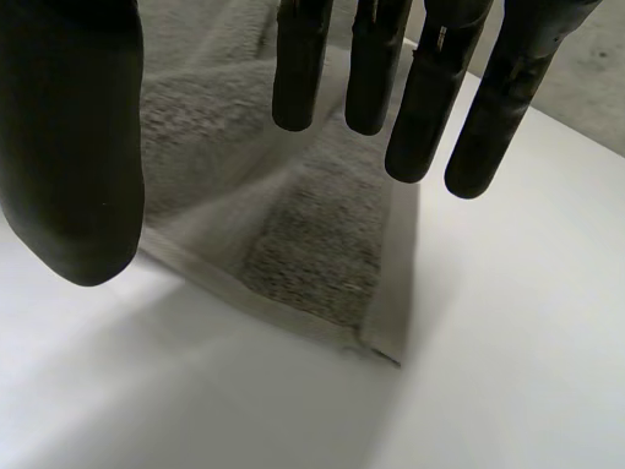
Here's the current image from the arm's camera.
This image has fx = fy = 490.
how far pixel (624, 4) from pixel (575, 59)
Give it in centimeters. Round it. About 6 cm.
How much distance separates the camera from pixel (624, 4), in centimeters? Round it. I'd say 49 cm.
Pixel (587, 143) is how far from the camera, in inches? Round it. Somewhere near 20 in.
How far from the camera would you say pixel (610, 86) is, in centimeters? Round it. The camera is 52 cm from pixel (610, 86).
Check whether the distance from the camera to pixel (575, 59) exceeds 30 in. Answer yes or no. No
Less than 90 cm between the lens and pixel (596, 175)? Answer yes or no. Yes
